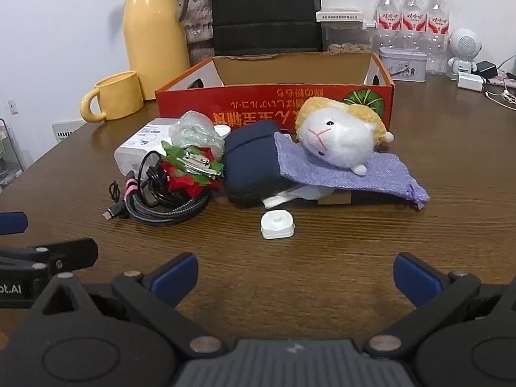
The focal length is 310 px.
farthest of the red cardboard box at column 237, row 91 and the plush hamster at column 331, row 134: the red cardboard box
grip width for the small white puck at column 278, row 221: 1.0 in
